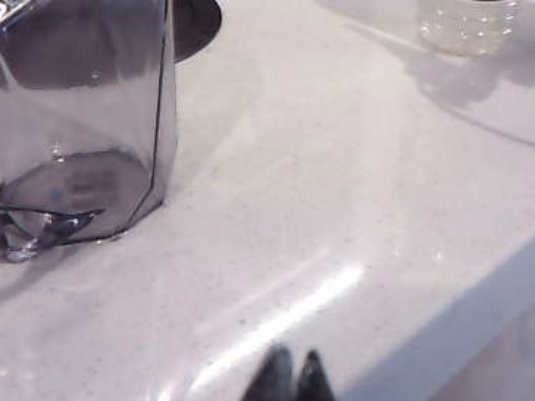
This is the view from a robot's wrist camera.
the mug offset from fingertips along pointing direction:
10 centimeters.
L/R of the mug w.r.t. gripper:
Left.
